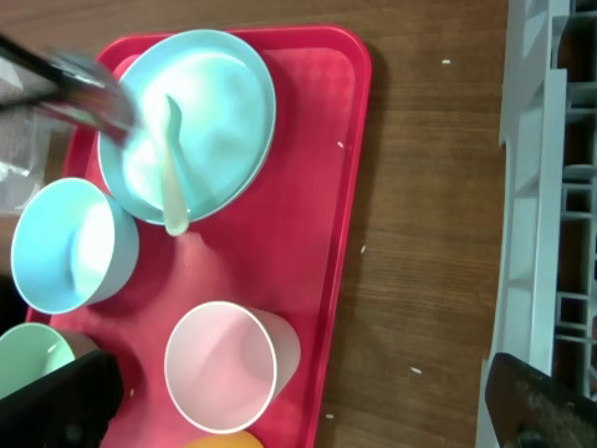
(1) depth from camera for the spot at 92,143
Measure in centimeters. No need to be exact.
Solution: Roughly 42 cm.
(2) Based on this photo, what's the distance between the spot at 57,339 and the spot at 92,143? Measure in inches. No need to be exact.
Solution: roughly 8 in
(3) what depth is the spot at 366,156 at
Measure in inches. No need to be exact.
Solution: Roughly 13 in.
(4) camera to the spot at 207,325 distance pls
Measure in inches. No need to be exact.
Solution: I'd estimate 11 in.
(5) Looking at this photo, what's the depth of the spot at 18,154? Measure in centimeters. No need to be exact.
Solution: The spot at 18,154 sits about 40 cm away.
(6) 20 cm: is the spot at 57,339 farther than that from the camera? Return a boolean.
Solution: true
